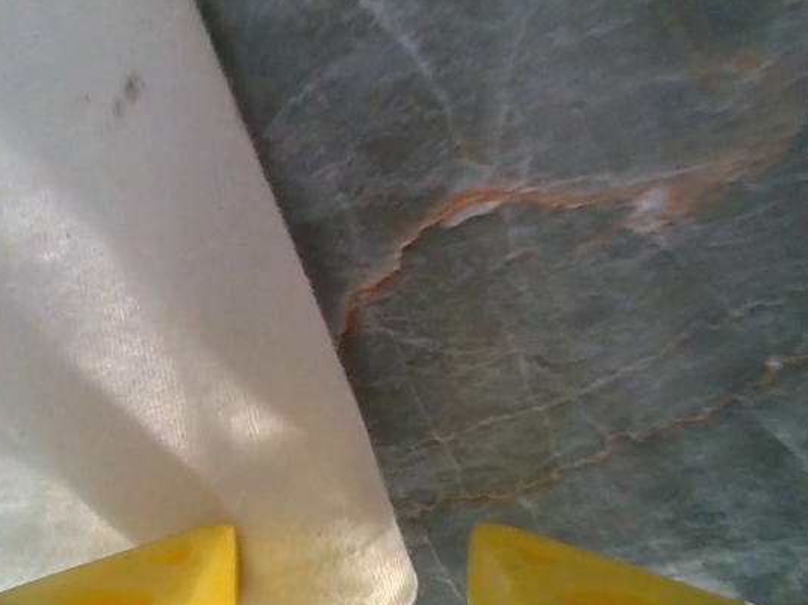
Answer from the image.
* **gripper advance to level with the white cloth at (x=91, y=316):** 7 mm
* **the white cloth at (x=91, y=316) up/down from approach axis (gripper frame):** 37 mm up
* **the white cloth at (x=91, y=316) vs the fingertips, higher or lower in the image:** higher
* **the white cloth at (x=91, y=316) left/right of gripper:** left
